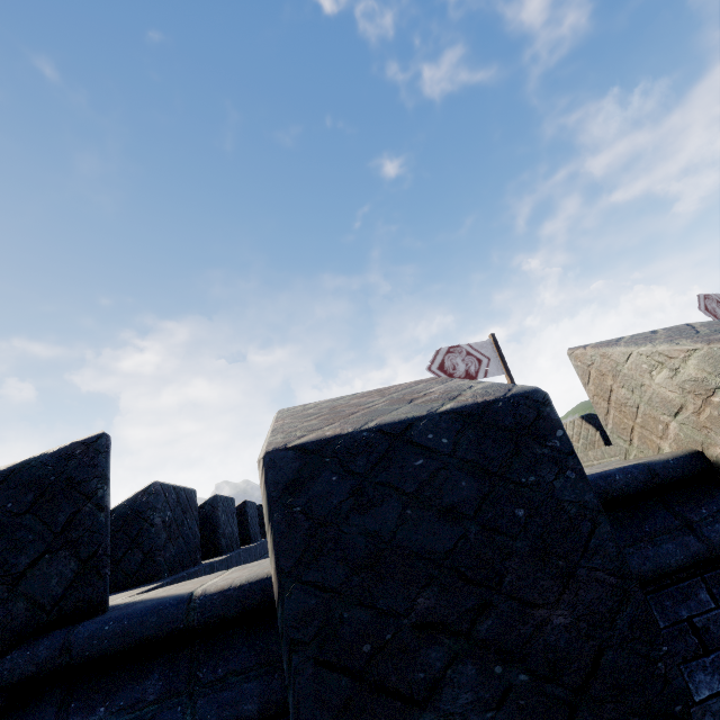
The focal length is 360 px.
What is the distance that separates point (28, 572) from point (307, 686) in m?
1.51

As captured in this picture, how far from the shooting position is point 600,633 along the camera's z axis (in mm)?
1312

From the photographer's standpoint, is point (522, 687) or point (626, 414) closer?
point (522, 687)

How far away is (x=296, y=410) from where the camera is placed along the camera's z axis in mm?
2531

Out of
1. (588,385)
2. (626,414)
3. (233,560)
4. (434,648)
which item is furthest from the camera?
(233,560)

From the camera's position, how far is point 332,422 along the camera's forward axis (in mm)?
1806

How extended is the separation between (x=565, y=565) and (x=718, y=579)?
1280mm

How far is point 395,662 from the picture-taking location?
1.23 meters

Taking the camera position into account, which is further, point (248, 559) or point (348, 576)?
point (248, 559)

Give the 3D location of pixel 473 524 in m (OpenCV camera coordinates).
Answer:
(0.45, 0.65, 1.42)

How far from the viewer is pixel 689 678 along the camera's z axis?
1725mm

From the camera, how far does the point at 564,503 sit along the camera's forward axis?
1.49 metres

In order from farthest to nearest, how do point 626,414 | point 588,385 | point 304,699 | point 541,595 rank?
point 588,385 → point 626,414 → point 541,595 → point 304,699

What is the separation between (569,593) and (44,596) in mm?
2347

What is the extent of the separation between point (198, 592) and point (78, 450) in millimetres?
1081

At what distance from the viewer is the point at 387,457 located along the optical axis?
1497 millimetres

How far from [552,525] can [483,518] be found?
29cm

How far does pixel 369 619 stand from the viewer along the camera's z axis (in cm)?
127

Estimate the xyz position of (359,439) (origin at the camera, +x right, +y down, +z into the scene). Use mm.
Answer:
(-2, 334, 1517)

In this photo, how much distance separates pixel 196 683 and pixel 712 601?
2.56m

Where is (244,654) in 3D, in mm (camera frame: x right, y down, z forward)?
(-520, 1327, 1624)

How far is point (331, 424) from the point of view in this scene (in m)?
1.75

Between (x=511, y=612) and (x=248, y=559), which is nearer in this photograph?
(x=511, y=612)
